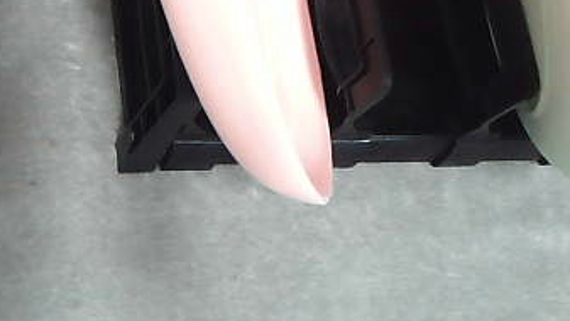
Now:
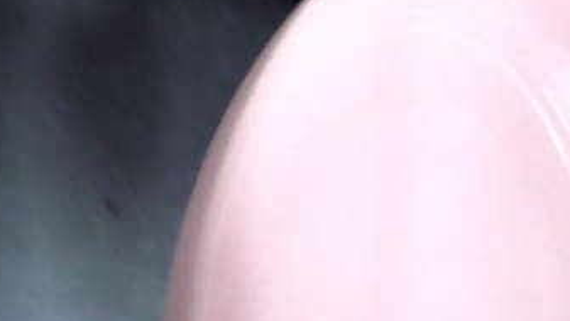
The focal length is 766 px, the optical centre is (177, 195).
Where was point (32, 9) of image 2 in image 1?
[72, 232]
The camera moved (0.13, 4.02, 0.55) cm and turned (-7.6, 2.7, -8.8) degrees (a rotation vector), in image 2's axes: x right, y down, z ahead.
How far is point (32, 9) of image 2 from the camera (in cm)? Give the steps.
In image 1: (72, 232)
Lens distortion: small
Without the rotation = (72, 232) rotated by (7.6, -2.7, 8.8) degrees = (38, 111)
Disparity in y = 111 - 9 = 102 px
Pixels from centre = 111 - 195 = -84 px
Depth = (focal length * move down - pixels from centre * move ahead) / disparity = (766 * 4.02 - (-84) * 0.55) / 102 = (3079.32 - (-46.2)) / 102 = 3125.52 / 102 = 30.6 cm
